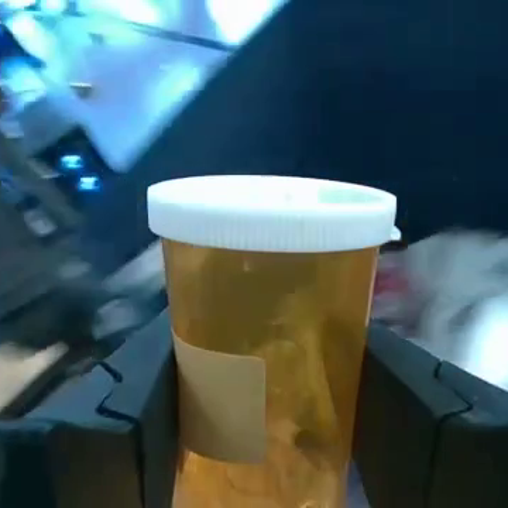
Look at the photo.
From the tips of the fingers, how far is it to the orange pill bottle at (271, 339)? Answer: 38 mm
